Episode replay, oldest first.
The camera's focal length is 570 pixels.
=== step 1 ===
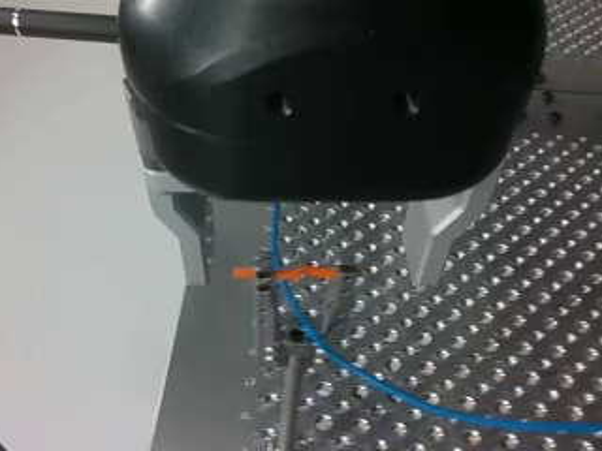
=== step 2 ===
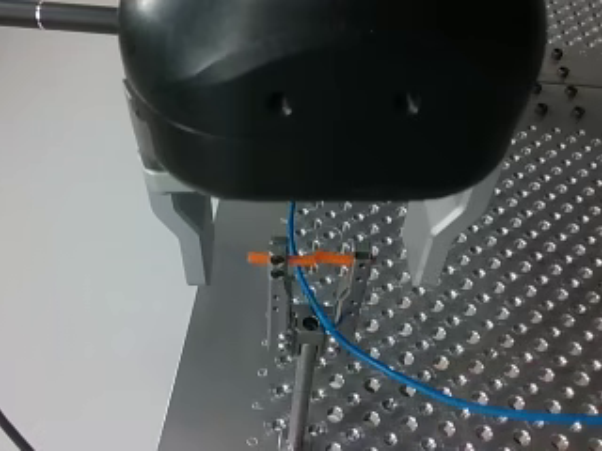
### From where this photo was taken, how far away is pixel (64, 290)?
36.8 centimeters

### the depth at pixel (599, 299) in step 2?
37.8 centimeters

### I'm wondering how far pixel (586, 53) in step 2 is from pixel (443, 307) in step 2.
34.9 centimeters

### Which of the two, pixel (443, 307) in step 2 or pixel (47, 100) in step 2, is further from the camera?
pixel (47, 100) in step 2

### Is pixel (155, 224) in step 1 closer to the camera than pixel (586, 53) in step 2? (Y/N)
Y

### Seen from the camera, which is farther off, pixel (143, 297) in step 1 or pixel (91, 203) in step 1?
pixel (91, 203) in step 1

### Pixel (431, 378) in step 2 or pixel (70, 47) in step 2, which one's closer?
pixel (431, 378) in step 2

